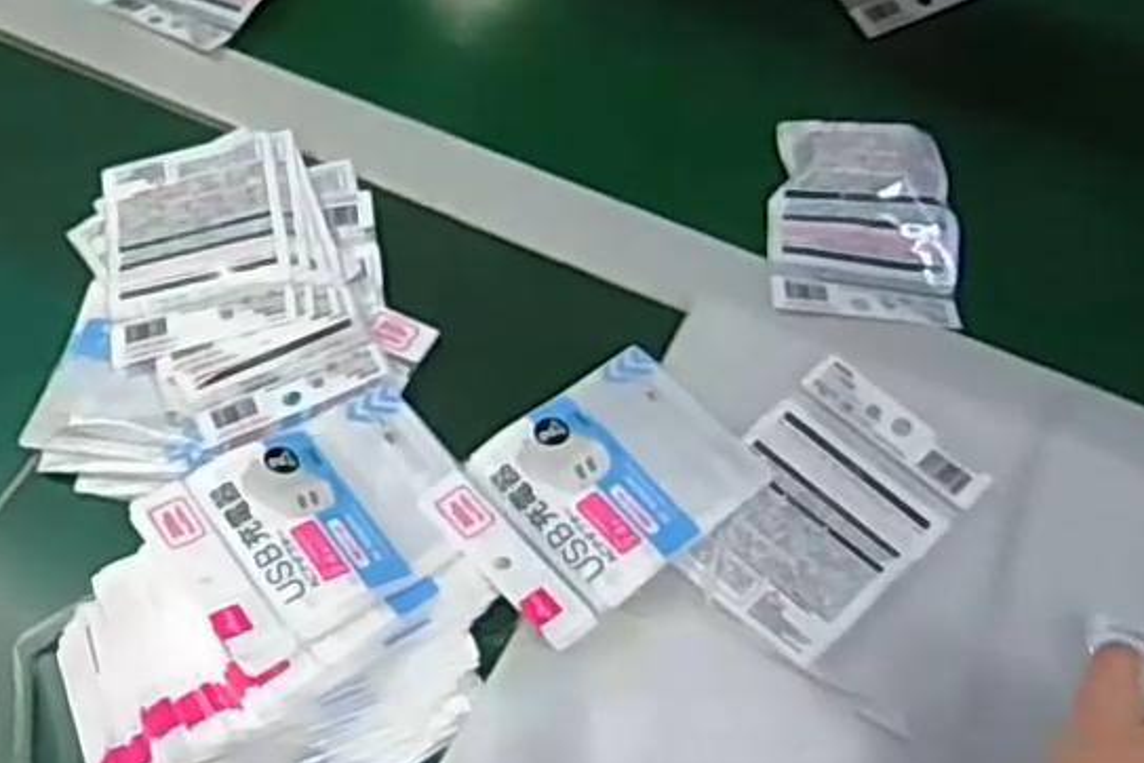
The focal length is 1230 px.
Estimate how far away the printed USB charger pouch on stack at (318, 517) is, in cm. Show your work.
Opposite edges: (174, 576), (451, 460)
Physical span ≈ 13.8 cm
Span in the image = √((451 − 174)² + (576 − 460)²) = 300 px
Distance from the camera = focal length × physical span / span in the image = 1230 × 13.8 / 300 = 56.6 cm
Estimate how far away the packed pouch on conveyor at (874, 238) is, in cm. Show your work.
Opposite edges: (865, 123), (867, 320)
Physical span ≈ 10.5 cm
Span in the image = √((867 − 865)² + (320 − 123)²) = 197 px
Distance from the camera = focal length × physical span / span in the image = 1230 × 10.5 / 197 = 65.6 cm
